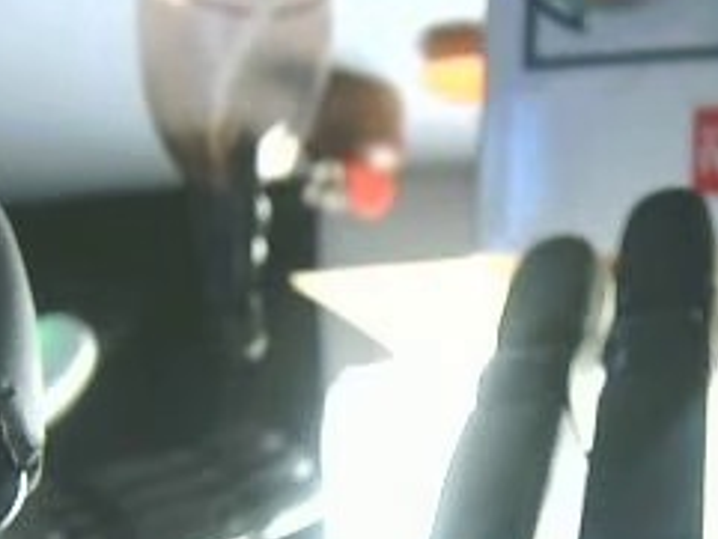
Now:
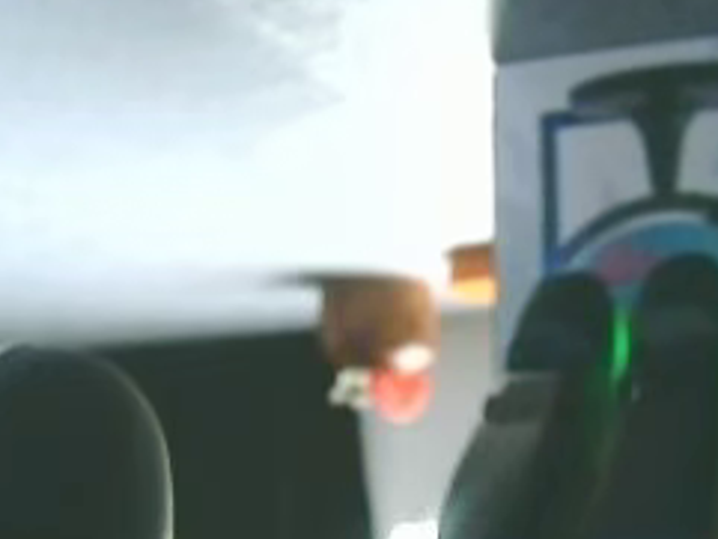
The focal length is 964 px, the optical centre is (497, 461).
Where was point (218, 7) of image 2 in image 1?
out of view
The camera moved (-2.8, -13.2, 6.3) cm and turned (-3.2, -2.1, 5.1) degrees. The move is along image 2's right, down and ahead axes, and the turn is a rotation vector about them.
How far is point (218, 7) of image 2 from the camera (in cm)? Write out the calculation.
In image 1: out of view, so can't triangulate
Estimated depth ≈ 17.0 cm
